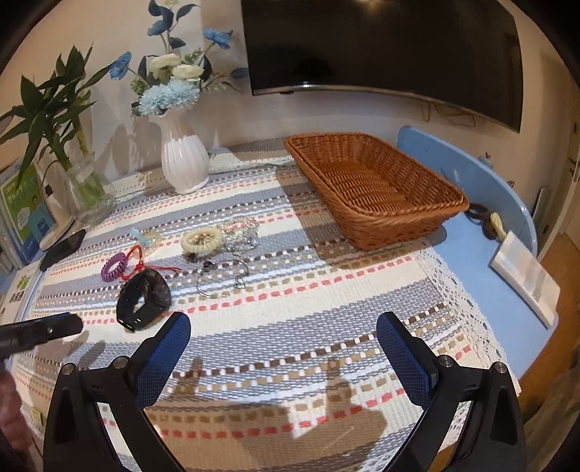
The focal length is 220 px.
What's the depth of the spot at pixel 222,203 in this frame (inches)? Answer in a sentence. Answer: The range from the camera to the spot at pixel 222,203 is 14.1 inches.
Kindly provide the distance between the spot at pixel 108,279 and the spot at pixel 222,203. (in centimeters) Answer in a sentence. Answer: The 3D distance between the spot at pixel 108,279 and the spot at pixel 222,203 comes to 22.3 centimeters.
